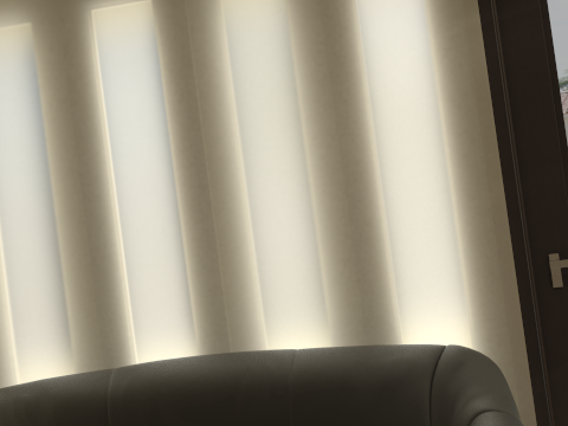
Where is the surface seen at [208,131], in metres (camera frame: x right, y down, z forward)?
(-0.31, -0.33, 4.29)

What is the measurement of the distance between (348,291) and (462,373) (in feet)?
1.96

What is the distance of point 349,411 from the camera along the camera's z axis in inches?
150

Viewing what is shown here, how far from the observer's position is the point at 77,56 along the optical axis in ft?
14.4

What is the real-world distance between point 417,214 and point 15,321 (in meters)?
1.75

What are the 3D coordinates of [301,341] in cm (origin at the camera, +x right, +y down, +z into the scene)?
(7, 52, 425)

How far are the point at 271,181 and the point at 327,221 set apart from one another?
11.0 inches

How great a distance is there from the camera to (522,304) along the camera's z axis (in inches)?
163

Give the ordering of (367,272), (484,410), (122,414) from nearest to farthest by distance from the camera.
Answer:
(484,410), (122,414), (367,272)

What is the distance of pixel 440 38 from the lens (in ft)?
13.6

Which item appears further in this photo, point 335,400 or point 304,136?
point 304,136

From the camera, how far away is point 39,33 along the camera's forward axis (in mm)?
4401

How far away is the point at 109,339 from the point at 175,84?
1.10 metres

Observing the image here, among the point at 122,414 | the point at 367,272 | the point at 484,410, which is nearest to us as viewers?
the point at 484,410

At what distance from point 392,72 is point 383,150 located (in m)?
0.31

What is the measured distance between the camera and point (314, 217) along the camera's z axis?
4.23 meters

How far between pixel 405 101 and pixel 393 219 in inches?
18.5

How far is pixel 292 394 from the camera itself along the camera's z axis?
385 centimetres

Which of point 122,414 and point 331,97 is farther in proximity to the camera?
point 331,97

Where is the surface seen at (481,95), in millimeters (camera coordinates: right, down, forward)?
(765, -459, 4120)

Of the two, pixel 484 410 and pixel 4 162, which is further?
pixel 4 162

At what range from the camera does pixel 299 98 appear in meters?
4.23

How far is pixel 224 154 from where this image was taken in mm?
4287
